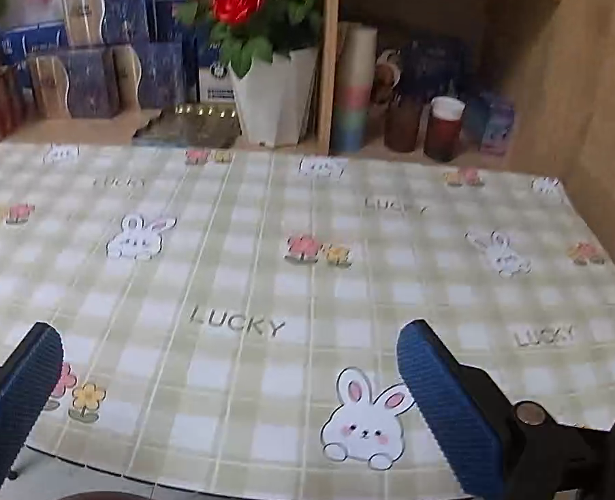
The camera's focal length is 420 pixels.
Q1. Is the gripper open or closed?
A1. The gripper is open.

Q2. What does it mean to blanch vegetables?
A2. Boil briefly, then cool in ice water

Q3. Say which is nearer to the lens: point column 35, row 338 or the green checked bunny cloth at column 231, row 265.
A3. Point column 35, row 338.

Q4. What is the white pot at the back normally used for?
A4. It is used for holding a plant or flowers.

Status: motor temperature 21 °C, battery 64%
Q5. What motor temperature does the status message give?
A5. 21 °C

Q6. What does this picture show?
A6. A table is covered with a green and white checked cloth printed with bunnies and flowers, with various items along the back.

